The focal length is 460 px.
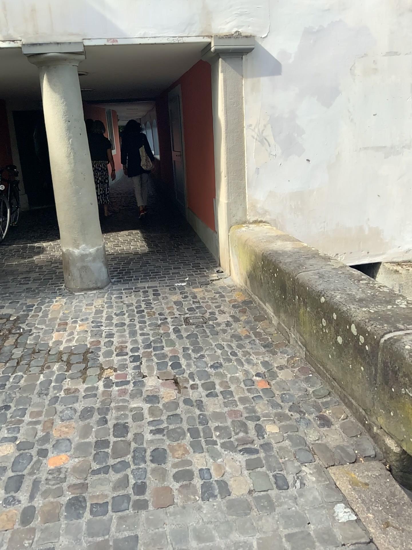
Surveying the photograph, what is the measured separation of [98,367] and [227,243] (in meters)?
2.05

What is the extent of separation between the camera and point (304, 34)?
4.29 meters

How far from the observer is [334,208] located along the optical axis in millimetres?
4793

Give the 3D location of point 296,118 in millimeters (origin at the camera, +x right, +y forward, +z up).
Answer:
(893, 4480, 1477)

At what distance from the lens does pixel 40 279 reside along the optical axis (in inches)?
192

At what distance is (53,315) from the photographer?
3.94 meters

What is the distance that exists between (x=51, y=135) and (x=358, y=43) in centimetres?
304

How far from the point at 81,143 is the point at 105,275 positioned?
1330 mm

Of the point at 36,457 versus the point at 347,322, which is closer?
the point at 36,457

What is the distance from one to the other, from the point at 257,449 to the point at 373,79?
150 inches

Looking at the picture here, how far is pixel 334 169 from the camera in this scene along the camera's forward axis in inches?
185

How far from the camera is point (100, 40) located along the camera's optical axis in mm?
3965

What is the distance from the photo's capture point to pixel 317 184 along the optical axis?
4703 millimetres

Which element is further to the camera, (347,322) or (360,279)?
(360,279)

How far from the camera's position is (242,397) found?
2721mm

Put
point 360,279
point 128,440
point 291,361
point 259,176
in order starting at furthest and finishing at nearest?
point 259,176 > point 291,361 > point 360,279 > point 128,440

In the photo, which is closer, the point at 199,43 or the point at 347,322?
the point at 347,322

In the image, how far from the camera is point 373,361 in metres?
2.20

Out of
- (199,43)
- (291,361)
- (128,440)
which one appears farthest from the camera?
(199,43)

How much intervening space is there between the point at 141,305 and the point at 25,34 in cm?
250

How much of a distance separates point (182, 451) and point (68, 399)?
0.84 meters

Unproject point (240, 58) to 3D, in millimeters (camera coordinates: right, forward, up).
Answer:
(329, 4262, 1966)

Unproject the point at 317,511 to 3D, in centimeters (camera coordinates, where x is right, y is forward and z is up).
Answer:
(47, 191, -101)
